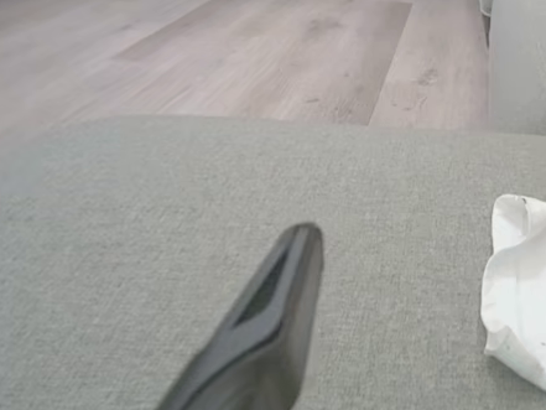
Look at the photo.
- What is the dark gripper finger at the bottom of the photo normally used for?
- gripping objects
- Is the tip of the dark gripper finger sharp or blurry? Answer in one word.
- blurry
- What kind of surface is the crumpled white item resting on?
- a grey fabric surface
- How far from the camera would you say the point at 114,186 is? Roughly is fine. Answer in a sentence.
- The distance from the camera to the point at 114,186 is 15 inches.
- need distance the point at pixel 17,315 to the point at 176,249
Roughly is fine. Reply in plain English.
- Straight-line distance, the point at pixel 17,315 to the point at 176,249: 3 inches.
